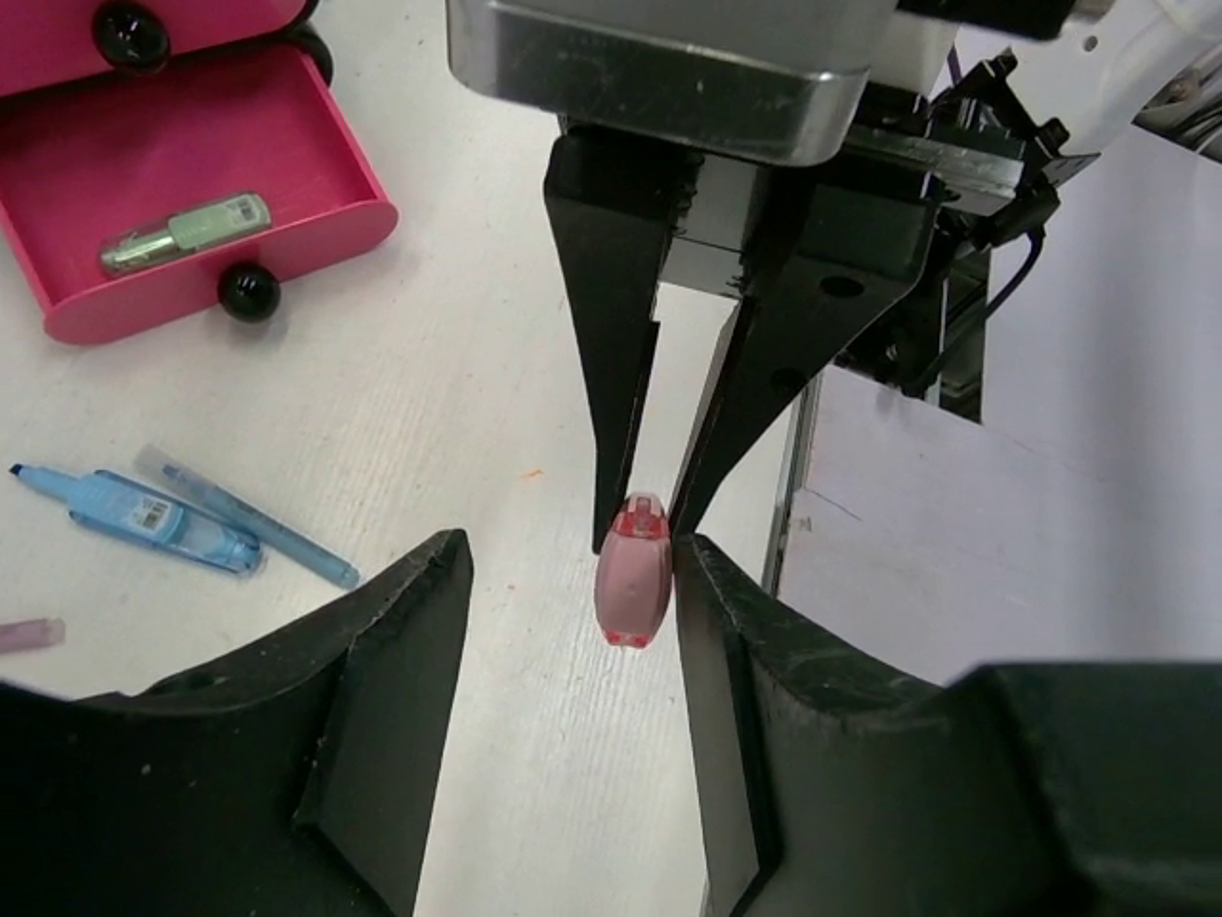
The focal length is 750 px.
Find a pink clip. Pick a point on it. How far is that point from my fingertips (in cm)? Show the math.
Where the fingertips would meet: at (569, 550), depth: about 14.9 cm
Pink clip: at (634, 562), depth: about 14.4 cm
Forward = object depth - fingertip depth = 14.4 - 14.9 = -0.5 cm
Right of the fingertips: about 1.3 cm
Down from the fingertips: about 0.2 cm
Total distance = sqrt(forward^2 + right^2 + down^2) = sqrt((-0.5)^2 + 1.3^2 + 0.2^2) = 1.4 cm
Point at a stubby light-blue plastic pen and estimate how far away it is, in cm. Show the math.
Pixel: (107, 505)
Edges: (126, 541), (145, 487)
Apparent size = sqrt((145 - 126)^2 + (541 - 487)^2) = 57 px
Physical size: about 2.6 cm
Distance = focal length * physical size / apparent size = 750 * 2.6 / 57 = 34.2 cm
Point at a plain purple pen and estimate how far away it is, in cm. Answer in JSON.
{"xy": [44, 631], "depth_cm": 32.5}
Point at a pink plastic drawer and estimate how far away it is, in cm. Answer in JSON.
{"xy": [107, 153], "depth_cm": 39.7}
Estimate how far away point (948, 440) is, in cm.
49.2
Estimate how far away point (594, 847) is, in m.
0.359
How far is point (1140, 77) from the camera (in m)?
0.352
